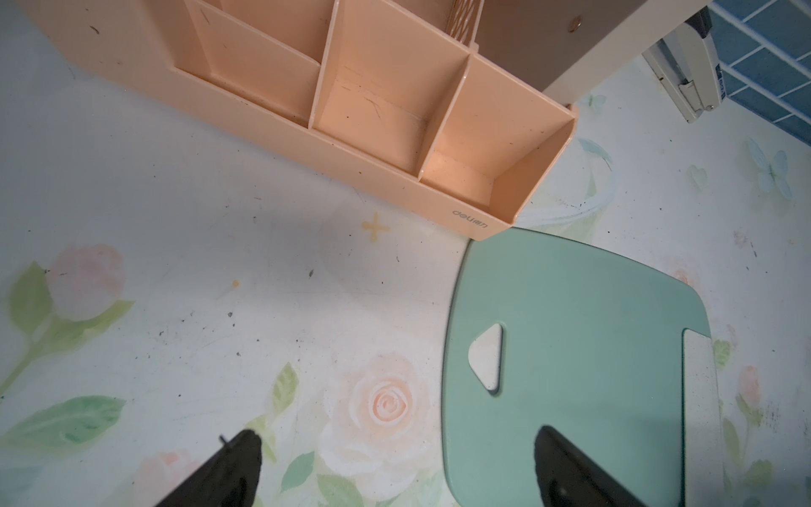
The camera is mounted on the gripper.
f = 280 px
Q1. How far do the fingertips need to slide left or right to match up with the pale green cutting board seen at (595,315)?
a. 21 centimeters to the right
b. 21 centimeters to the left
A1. a

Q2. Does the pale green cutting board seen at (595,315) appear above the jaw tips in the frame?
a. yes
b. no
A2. a

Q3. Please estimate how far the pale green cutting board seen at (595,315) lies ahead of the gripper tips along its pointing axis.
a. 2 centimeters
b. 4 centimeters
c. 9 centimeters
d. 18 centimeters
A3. d

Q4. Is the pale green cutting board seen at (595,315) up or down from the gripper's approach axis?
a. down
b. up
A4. a

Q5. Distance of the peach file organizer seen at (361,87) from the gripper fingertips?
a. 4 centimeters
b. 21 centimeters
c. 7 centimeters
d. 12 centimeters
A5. b

